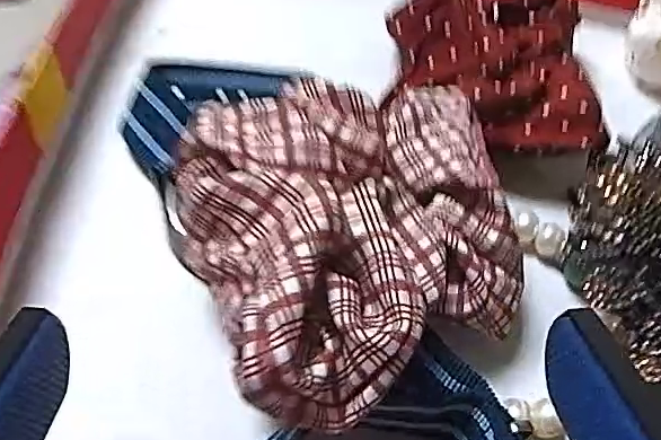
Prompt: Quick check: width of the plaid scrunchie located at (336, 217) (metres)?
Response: Just about 0.067 m.

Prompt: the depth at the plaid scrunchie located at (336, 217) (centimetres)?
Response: Maybe 12.6 cm.

